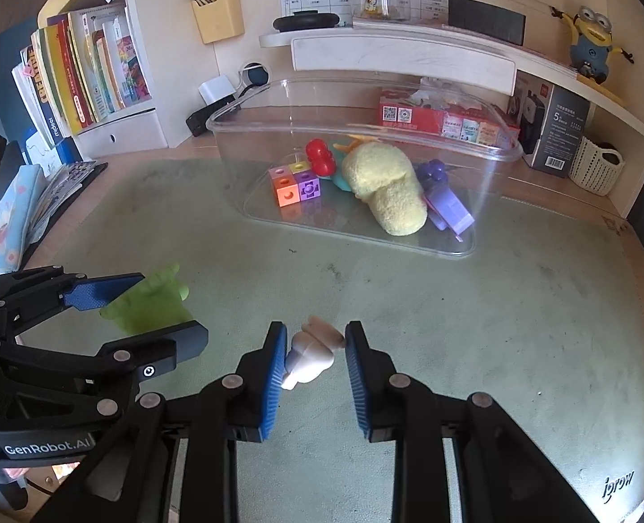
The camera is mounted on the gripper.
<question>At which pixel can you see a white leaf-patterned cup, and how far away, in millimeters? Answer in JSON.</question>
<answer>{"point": null, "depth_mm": null}</answer>
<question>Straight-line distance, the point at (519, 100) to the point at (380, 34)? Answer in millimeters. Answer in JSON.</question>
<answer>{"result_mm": 270}</answer>
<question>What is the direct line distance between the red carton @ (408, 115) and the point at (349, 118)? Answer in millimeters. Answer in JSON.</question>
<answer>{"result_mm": 117}</answer>
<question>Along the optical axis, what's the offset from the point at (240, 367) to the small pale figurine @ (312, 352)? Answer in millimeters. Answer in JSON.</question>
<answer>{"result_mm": 25}</answer>
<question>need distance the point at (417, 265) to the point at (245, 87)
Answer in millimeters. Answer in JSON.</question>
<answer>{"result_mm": 490}</answer>
